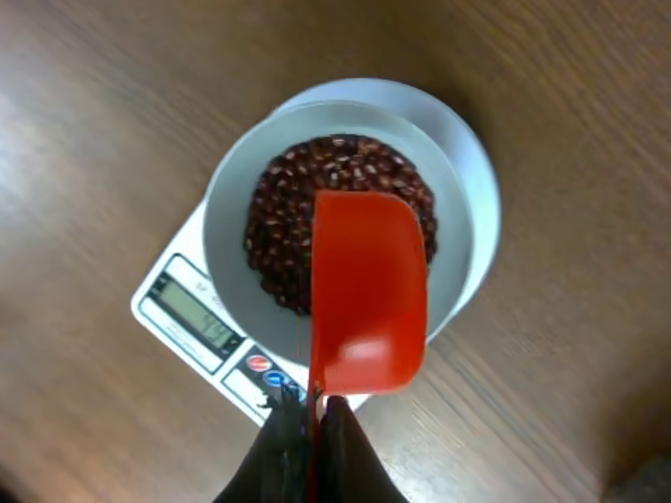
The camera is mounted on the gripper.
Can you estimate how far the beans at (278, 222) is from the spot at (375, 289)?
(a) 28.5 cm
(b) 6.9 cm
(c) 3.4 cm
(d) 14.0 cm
(d)
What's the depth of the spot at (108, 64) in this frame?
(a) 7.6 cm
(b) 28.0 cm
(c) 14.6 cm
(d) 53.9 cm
(b)
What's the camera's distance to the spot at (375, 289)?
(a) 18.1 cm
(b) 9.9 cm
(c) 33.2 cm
(b)
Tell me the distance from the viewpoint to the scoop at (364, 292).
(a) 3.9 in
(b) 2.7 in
(a)
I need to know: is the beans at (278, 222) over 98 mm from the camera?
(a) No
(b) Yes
(b)
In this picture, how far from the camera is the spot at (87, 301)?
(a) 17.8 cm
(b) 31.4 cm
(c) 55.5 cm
(b)
